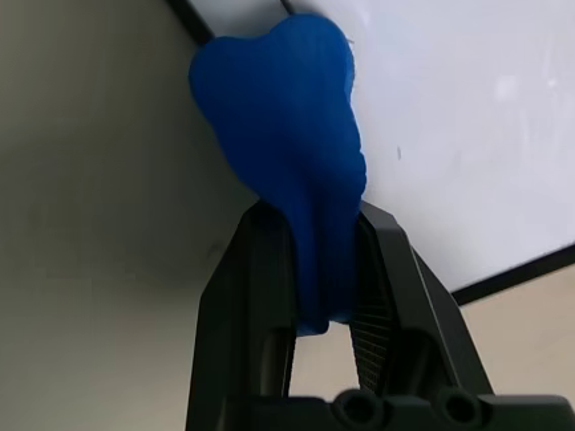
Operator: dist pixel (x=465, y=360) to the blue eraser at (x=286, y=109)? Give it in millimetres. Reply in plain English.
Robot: As the crow flies, pixel (x=465, y=360) to the blue eraser at (x=286, y=109) is 60 millimeters.
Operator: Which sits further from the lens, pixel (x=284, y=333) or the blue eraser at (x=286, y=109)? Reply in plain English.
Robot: In this photo, of the blue eraser at (x=286, y=109) and pixel (x=284, y=333), the more distant one is the blue eraser at (x=286, y=109).
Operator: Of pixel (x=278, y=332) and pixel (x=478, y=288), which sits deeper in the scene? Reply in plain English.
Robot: From the camera's viewpoint, the farther of pixel (x=278, y=332) and pixel (x=478, y=288) is pixel (x=478, y=288).
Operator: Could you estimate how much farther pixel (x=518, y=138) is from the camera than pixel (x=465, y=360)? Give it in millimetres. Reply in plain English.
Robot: Relative to the camera, pixel (x=518, y=138) is deeper than pixel (x=465, y=360) by 45 millimeters.
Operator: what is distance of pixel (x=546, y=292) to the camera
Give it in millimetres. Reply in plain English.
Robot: The z-distance from the camera to pixel (x=546, y=292) is 143 millimeters.
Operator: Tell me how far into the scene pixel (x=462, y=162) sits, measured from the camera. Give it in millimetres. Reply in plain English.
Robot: The z-distance from the camera to pixel (x=462, y=162) is 133 millimeters.
